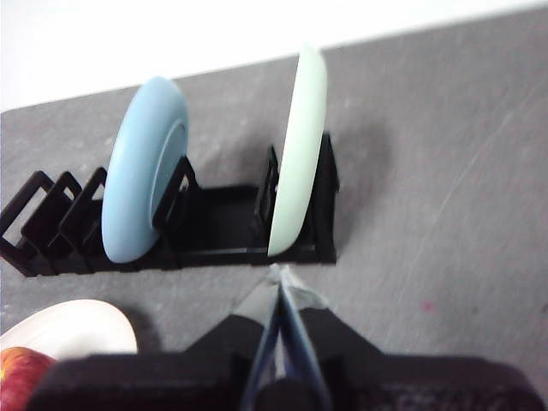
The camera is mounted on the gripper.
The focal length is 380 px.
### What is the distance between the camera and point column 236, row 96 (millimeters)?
Its depth is about 697mm.

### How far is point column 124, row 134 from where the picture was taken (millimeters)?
Roughly 320mm.

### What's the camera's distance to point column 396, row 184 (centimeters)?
Point column 396, row 184 sits about 45.0cm away.

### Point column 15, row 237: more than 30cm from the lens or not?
Yes

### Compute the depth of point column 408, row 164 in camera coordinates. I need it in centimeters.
46.8cm or so.

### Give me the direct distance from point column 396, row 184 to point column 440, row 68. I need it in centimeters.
Approximately 25.4cm.

